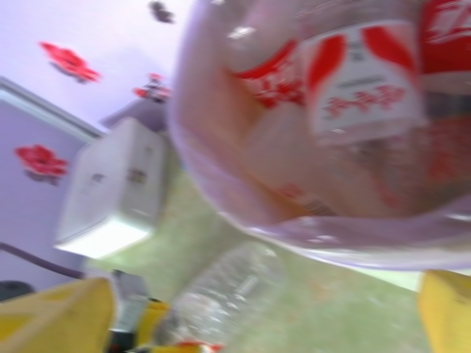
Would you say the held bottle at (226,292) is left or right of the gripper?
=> Left for the held bottle at (226,292).
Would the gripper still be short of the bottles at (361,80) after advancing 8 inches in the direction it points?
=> No.
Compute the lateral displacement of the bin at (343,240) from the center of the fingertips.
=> I'd say 1.0 inches to the right.
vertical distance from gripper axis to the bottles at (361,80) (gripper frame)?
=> Approximately 1.5 inches up.
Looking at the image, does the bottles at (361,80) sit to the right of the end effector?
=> Yes.
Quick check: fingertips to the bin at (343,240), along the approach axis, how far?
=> 0.7 inches.
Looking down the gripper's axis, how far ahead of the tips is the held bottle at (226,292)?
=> 7.4 inches.
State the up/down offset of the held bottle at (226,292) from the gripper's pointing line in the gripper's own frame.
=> 7.9 inches down in the tool frame.
